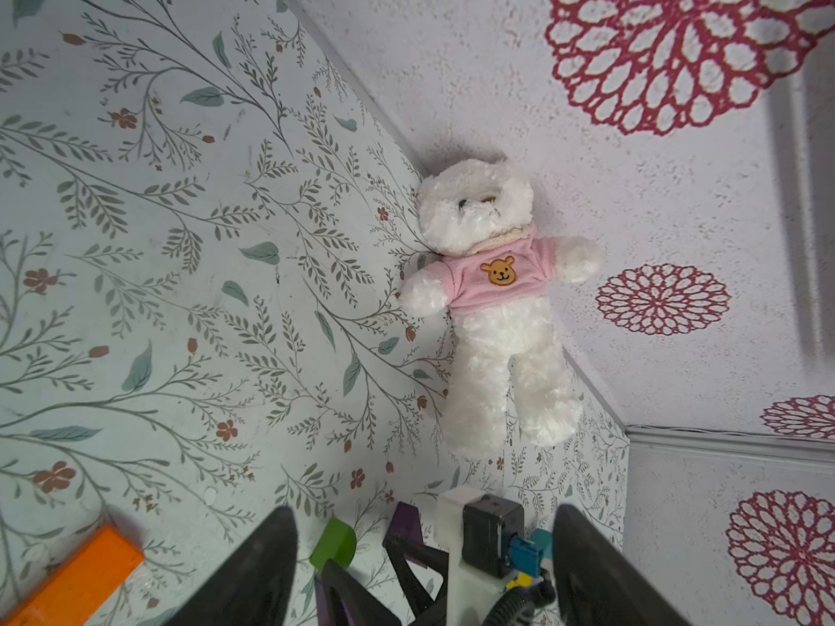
Tell me how far the end effector's fingertips are from the lime-green half-round block. Report lengths in mm.
26 mm

How far is the orange bar from the tool's pointing line, up or down, in the wrist camera image? Report lengths in mm.
down 125 mm

How far do the fingertips need to slide left or right to match up with the orange bar? Report lengths in mm.
left 194 mm

How far does the hand have to reach forward to get level with the orange bar? Report lengths in mm.
45 mm

